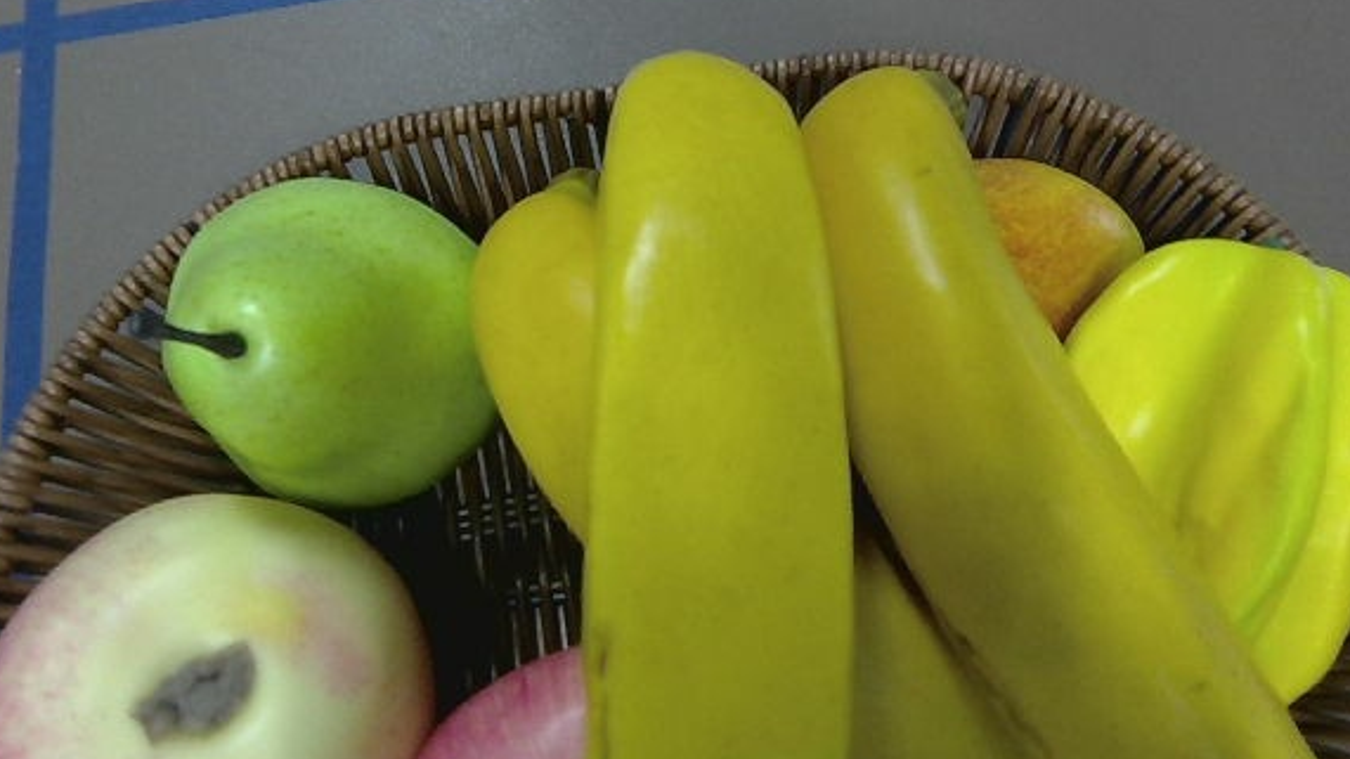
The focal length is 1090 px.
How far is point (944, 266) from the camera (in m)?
0.173
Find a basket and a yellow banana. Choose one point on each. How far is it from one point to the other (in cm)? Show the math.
Basket: pixel (107, 443), depth ~ 25.4 cm
Yellow banana: pixel (1053, 573), depth ~ 15.9 cm
Difference in the image plane ~ 18.5 cm
Depth difference = 25.4 - 15.9 = 9.5 cm
Total distance = sqrt(difference in the image plane**2 + depth difference**2) = sqrt(18.5**2 + 9.5**2) = 20.8 cm
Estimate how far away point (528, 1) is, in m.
0.328
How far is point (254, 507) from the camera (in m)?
0.211
